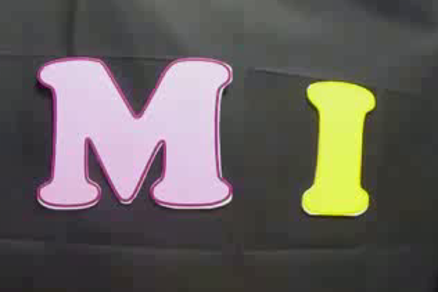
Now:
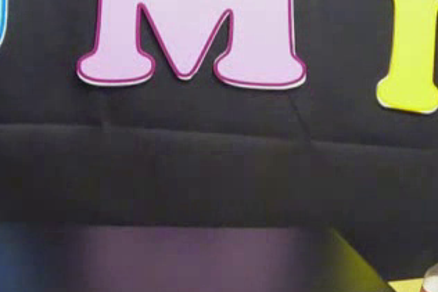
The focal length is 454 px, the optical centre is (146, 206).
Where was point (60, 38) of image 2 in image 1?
[23, 167]
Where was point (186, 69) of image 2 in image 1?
[126, 195]
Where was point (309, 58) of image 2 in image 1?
[235, 178]
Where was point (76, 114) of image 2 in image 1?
[39, 231]
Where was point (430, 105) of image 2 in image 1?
[358, 208]
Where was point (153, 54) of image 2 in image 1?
[98, 182]
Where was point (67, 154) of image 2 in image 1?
[29, 263]
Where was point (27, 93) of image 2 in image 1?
out of view
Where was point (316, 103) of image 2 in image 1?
[244, 216]
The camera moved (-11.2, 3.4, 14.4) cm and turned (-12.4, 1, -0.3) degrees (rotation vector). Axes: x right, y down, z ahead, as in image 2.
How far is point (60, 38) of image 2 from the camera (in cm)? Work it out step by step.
Match in image 1: (23, 167)
Lens distortion: too large to triangulate
Estimated depth ≈ 62.7 cm
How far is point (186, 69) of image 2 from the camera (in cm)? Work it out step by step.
Match in image 1: (126, 195)
Lens distortion: too large to triangulate
Estimated depth ≈ 66.6 cm
